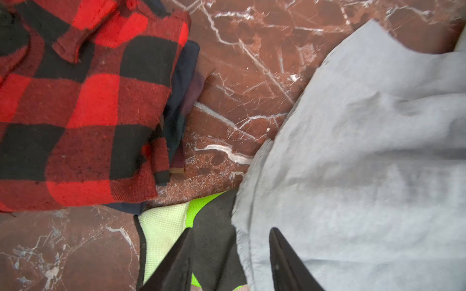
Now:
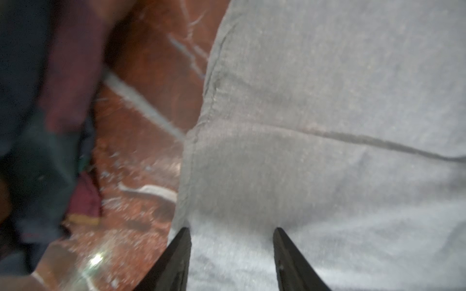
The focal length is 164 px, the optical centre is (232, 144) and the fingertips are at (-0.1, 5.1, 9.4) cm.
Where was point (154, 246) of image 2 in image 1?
[213, 182]
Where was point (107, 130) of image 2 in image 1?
[190, 122]
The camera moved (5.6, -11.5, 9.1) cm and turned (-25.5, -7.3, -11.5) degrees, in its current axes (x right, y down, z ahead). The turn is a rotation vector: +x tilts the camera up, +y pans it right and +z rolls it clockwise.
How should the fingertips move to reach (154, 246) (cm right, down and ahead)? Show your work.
Same point in image 1: (213, 182)
Lens distortion: small
Without the rotation = (213, 182) rotated by (25.5, 7.3, 11.5) degrees = (234, 106)
Disparity in y = 106 - 246 = -140 px
Pixels from centre = 106 - 144 = -38 px
Depth = (focal length × move down - pixels from centre × move ahead) / disparity = (164 × (-11.5) - (-38) × 9.1) / (-140) = (-1886 - (-345.8)) / (-140) = -1540.2 / (-140) = 11.0 cm
Right of the camera ≈ -5.2 cm
Down from the camera ≈ 6.4 cm
Offset = (right, down, depth) - fingertips = (-5.2, 6.4, 11.0) - (-0.1, 5.1, 9.4) = (-5.1, 1.3, 1.6) cm
Is that point where the fingertips would close? no
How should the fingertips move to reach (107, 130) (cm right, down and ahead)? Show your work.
Same point in image 1: (190, 122)
Lens distortion: small
Without the rotation = (190, 122) rotated by (25.5, 7.3, 11.5) degrees = (220, 31)
Disparity in x = 220 - 107 = 113 px
Pixels from centre = 220 - 232 = -12 px
Depth = (focal length × move right - pixels from centre × move ahead) / disparity = (164 × 5.6 - (-12) × 9.1) / 113 = (918.4 - (-109.2)) / 113 = 1027.6 / 113 = 9.1 cm
Right of the camera = (x - centre x) × depth / focal length = (107 - 232) × 9.1 / 164 = -6.9 cm
Down from the camera = (y - centre y) × depth / focal length = (130 - 144) × 9.1 / 164 = -0.8 cm
Offset = (right, down, depth) - fingertips = (-6.9, -0.8, 9.1) - (-0.1, 5.1, 9.4) = (-6.8, -5.9, -0.3) cm
Is that point where the fingertips would close? no
